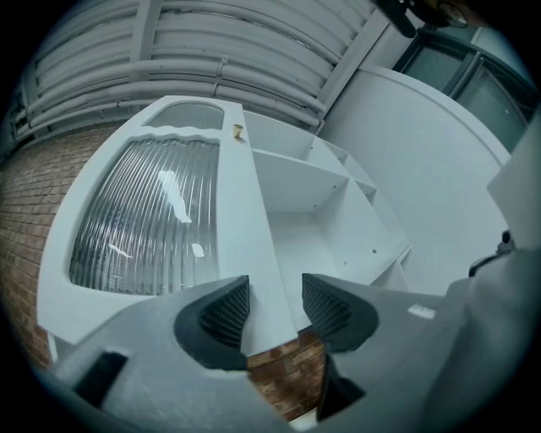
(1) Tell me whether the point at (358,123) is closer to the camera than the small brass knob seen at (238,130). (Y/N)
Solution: N
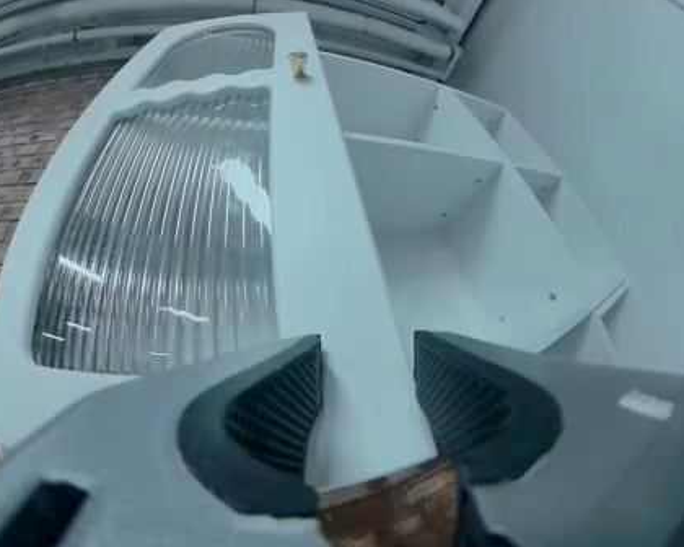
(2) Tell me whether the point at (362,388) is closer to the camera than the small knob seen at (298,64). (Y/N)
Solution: Y
